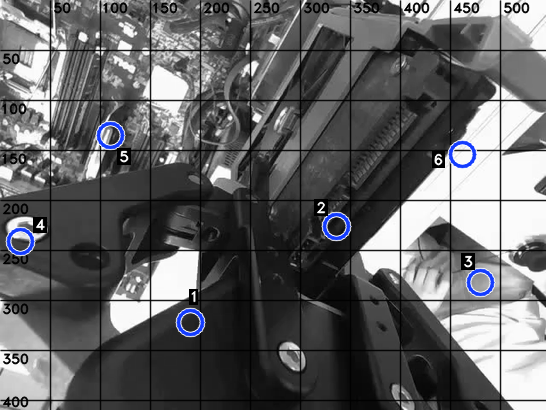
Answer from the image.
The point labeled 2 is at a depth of one hundred seven millimetres.
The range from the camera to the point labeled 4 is sixty-one millimetres.
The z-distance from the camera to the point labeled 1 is sixty-nine millimetres.
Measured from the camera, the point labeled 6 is four hundred seventy-nine millimetres away.
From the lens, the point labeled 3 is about seven hundred ninety-nine millimetres away.
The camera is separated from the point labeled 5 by three hundred seventy-seven millimetres.
